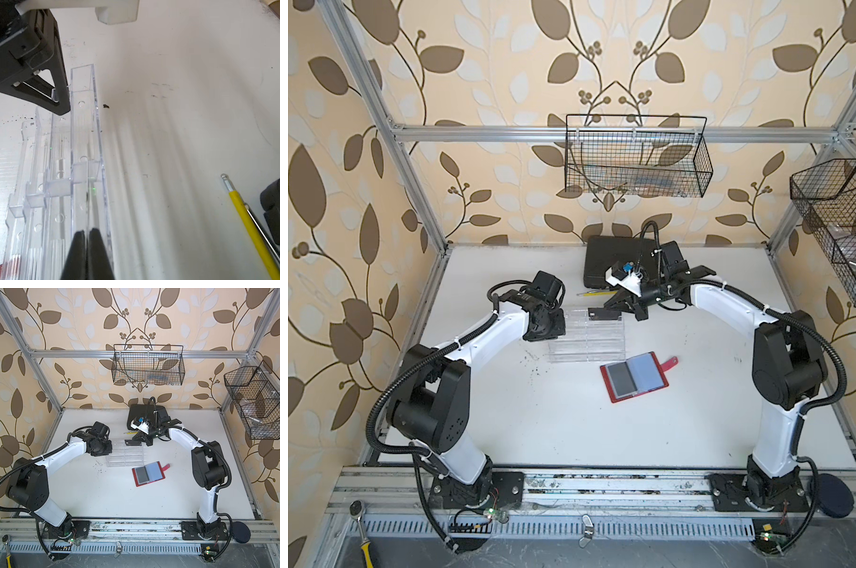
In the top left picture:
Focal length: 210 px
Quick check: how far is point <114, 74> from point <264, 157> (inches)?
about 9.2 in
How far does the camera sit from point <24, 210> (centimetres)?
about 24.0 cm
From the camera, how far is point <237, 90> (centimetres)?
about 37.3 cm
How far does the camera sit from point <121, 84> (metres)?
about 0.356 m
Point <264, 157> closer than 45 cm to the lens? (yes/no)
yes
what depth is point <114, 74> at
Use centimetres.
about 36.5 cm
